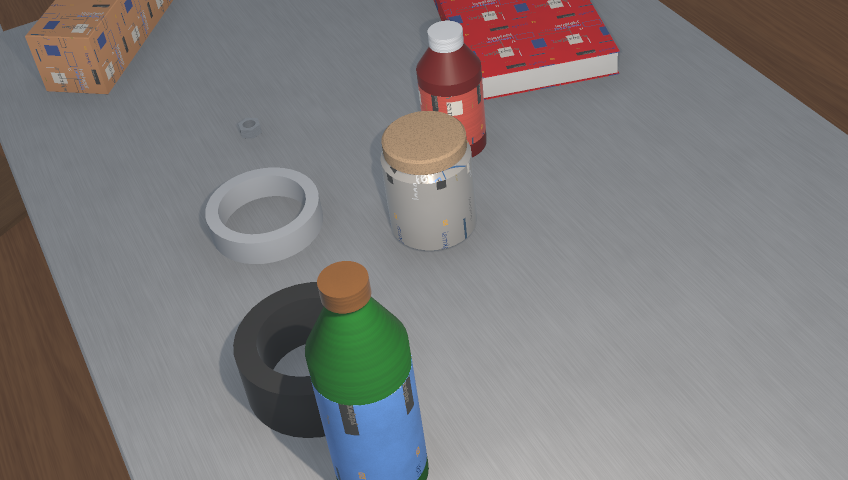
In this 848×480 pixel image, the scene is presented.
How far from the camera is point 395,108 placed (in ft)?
3.531

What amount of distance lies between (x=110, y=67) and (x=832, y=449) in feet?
2.567

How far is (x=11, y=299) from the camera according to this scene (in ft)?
6.647

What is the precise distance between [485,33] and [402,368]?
1.730ft

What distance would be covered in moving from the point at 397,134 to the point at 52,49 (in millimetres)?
433

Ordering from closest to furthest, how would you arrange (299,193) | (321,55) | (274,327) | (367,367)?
1. (367,367)
2. (274,327)
3. (299,193)
4. (321,55)

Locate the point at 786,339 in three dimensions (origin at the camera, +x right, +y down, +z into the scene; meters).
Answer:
(0.267, 0.073, 0.819)

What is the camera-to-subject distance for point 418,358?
0.841 meters

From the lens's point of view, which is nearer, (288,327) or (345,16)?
(288,327)

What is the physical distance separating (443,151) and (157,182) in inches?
12.18

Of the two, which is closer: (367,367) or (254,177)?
(367,367)

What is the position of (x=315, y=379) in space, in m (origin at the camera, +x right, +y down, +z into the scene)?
(-0.065, 0.084, 0.671)

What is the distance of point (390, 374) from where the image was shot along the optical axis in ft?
2.172

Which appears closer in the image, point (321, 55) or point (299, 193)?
point (299, 193)

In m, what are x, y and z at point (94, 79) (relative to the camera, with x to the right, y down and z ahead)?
(-0.335, -0.163, 1.131)

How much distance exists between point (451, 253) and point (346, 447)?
25.9 cm

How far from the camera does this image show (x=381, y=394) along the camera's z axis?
668 mm

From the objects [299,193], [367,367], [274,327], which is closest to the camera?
[367,367]

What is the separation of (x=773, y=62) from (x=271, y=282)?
1.701 meters

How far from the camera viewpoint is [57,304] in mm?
2005

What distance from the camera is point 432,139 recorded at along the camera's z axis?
87.6 centimetres

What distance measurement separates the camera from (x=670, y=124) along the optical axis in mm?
1017

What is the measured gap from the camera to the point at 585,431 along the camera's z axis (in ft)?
2.548
